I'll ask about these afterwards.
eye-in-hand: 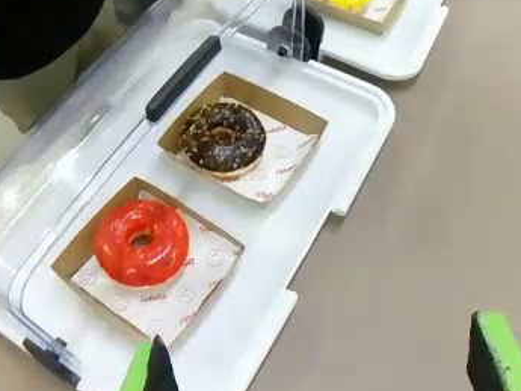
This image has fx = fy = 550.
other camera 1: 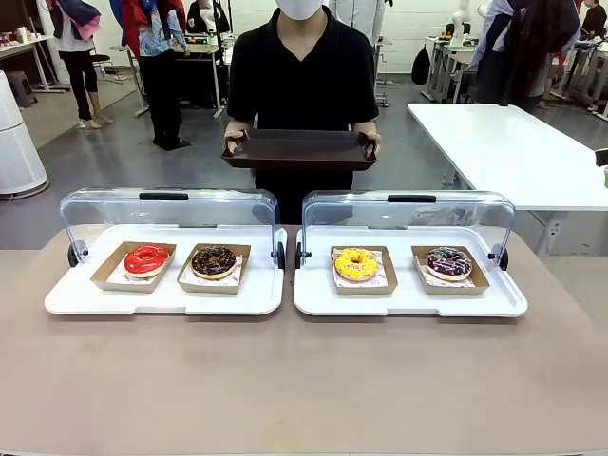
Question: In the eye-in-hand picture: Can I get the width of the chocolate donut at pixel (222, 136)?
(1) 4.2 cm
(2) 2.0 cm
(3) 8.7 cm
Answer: 3

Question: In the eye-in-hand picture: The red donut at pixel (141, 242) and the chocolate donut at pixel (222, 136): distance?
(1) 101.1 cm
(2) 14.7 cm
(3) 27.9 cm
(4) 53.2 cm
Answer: 2

